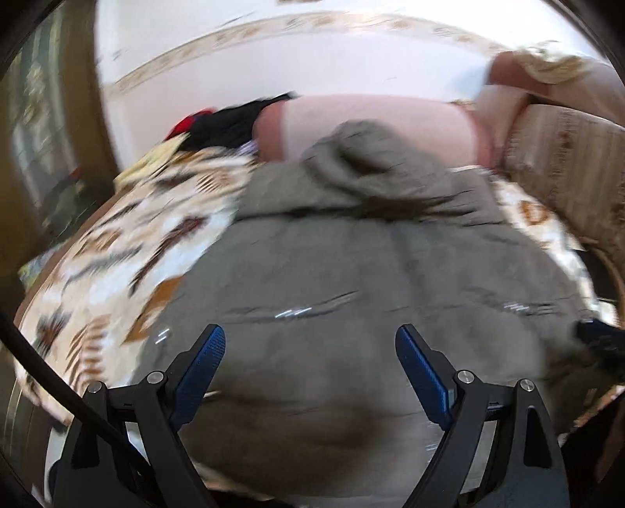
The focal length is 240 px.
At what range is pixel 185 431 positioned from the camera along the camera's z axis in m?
0.130

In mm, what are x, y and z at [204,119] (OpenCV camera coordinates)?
(-419, -556, 758)

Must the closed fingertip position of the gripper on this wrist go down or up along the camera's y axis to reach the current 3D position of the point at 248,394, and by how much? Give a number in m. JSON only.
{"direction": "down", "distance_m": 0.067}

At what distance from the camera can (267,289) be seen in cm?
24.8

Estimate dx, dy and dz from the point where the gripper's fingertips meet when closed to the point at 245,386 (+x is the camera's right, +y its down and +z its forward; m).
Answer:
(-0.051, 0.063, 0.034)

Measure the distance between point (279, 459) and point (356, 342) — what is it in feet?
0.367

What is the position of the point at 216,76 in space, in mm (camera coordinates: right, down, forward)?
(-398, -781, 734)

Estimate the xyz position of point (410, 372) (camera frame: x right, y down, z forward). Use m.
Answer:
(0.041, 0.045, 0.085)

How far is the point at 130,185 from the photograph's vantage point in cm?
65.8

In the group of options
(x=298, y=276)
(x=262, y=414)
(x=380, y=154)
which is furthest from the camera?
(x=380, y=154)

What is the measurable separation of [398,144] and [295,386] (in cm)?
39.6

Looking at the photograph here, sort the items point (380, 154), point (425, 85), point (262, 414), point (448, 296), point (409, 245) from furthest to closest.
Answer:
point (425, 85), point (380, 154), point (409, 245), point (448, 296), point (262, 414)

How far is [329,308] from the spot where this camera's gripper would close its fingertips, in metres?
0.095

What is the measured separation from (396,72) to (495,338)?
3.256 feet

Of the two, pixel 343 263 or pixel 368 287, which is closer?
pixel 368 287

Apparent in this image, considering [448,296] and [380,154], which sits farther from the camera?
[380,154]

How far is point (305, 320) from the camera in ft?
0.701

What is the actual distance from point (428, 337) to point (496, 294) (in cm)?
11.3

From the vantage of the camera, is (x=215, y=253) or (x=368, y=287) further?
(x=215, y=253)

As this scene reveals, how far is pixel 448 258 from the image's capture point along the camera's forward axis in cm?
26.4

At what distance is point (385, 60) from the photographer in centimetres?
66.5

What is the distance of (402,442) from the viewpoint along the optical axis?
121 mm

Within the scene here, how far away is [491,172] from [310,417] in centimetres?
83.4

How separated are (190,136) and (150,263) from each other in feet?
2.201

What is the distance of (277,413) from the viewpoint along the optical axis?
0.481 feet

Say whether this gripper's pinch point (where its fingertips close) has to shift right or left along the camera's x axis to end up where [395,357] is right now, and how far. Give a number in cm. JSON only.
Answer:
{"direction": "right", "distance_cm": 6.7}

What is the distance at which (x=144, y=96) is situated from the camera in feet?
2.471
